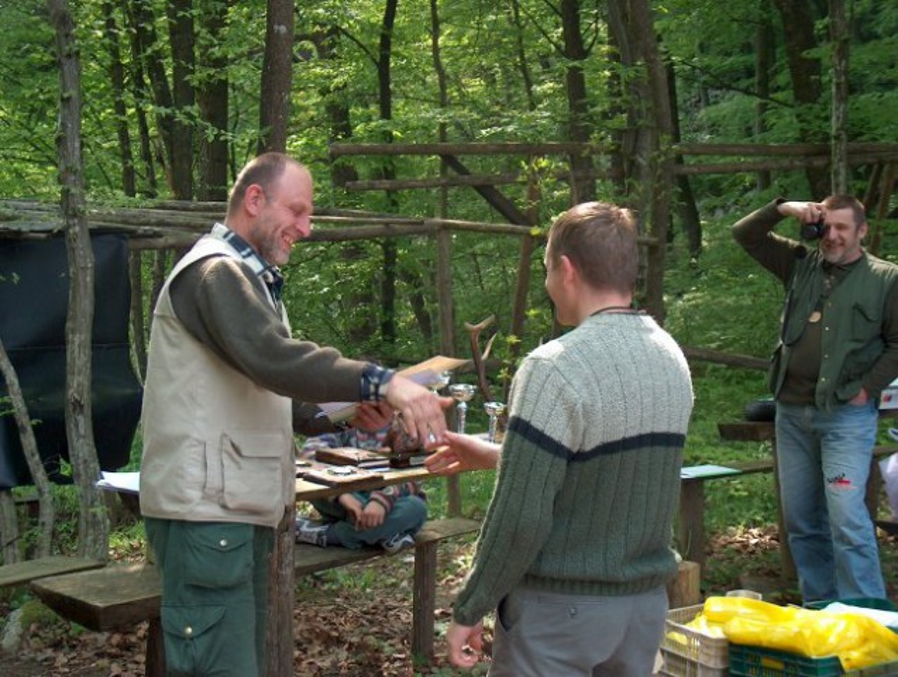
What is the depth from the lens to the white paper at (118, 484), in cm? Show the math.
Opposite edges: (96, 482), (139, 482)
True span across the view: about 16.5 cm
Span in pixels = 139 - 96 = 43 px
Focal length: about 1170 px
Distance from the camera = focal length * true span / span in pixels = 1170 * 16.5 / 43 = 449.0 cm
